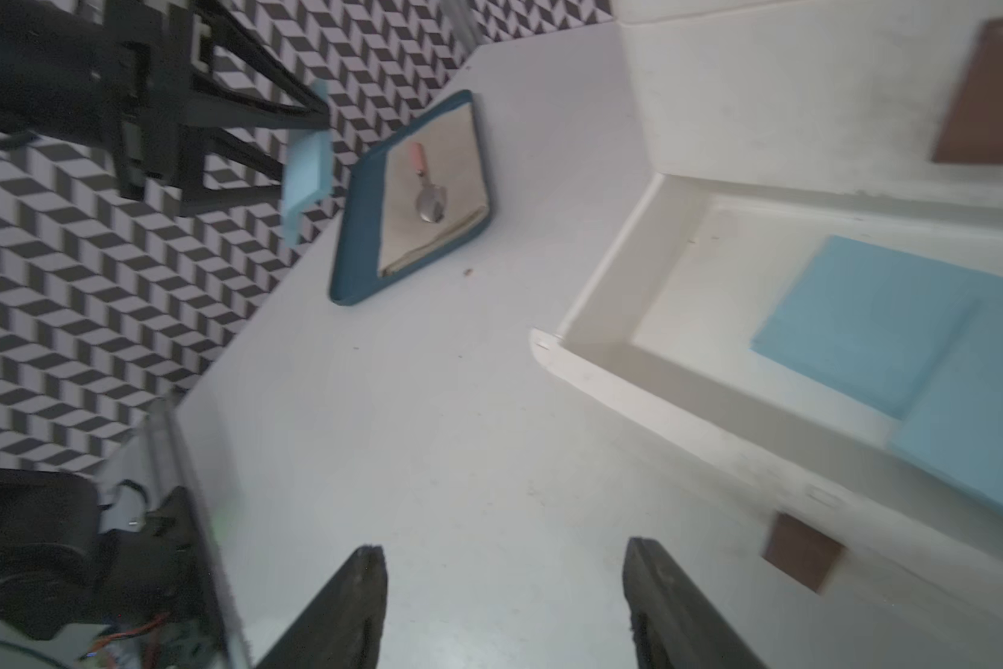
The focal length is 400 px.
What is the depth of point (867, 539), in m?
0.12
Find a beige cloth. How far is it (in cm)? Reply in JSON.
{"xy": [410, 238], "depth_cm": 43.6}
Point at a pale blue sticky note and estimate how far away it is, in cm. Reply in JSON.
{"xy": [864, 326], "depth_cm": 19.2}
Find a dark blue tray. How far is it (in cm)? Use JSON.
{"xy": [354, 283], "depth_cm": 46.1}
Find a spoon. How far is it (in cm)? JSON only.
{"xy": [434, 197], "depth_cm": 45.0}
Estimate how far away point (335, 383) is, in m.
0.39
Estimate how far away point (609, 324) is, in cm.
23.3
